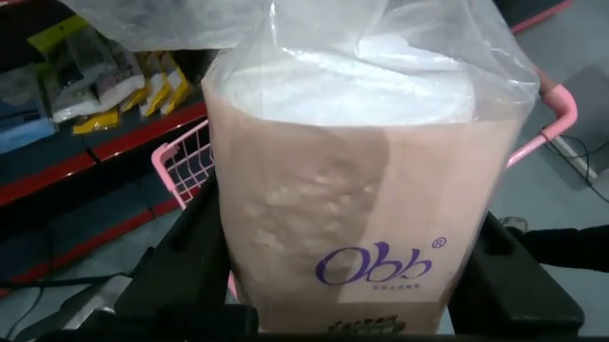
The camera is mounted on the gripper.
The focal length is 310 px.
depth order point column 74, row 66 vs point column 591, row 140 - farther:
point column 591, row 140
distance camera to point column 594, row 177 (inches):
56
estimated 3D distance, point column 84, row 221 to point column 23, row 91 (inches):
20
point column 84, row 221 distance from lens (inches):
42
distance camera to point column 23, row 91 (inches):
28
